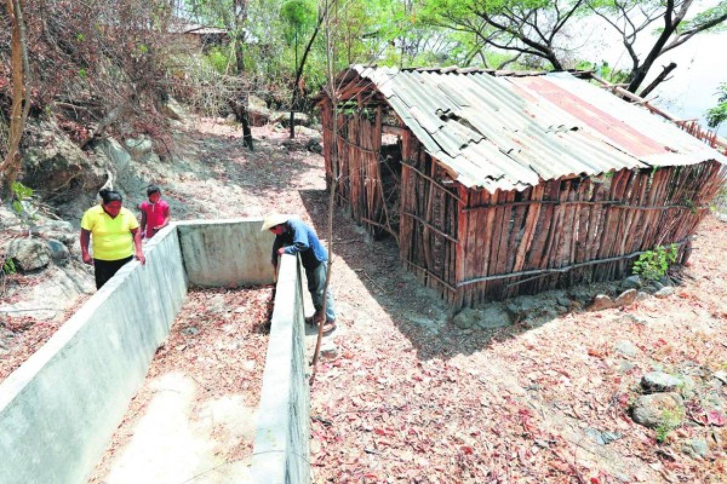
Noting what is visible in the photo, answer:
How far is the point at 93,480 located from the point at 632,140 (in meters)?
8.93

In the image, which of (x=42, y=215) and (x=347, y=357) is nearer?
(x=347, y=357)

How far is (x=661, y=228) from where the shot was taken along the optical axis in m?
7.61

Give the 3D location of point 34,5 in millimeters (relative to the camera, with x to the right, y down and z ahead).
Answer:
(-5453, -3935, 6535)

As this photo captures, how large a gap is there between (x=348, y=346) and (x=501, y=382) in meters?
2.03

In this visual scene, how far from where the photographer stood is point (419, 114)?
645 cm

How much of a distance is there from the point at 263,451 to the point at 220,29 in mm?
14553

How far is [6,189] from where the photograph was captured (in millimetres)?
6332

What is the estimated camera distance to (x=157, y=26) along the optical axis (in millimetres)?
8617

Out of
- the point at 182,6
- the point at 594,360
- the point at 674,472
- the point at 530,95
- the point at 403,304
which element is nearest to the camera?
the point at 674,472

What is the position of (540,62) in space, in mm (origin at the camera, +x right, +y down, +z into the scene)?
(8497, -8643, 18953)

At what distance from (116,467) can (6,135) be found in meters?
6.33

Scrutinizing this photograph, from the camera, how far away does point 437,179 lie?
20.7ft

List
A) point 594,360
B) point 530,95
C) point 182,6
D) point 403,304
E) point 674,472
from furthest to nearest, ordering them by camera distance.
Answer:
point 182,6, point 530,95, point 403,304, point 594,360, point 674,472

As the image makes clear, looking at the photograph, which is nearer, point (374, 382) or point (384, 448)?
point (384, 448)

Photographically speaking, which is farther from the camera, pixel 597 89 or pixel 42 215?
pixel 597 89

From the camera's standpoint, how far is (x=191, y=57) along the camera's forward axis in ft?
31.6

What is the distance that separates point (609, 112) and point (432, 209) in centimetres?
474

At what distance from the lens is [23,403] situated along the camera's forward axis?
9.01 ft

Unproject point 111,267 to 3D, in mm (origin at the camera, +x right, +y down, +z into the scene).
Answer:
(-3015, 301, 4719)

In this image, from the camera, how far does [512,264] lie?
6379 mm

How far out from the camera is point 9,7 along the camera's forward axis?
4262 millimetres

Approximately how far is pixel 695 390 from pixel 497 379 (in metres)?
2.46
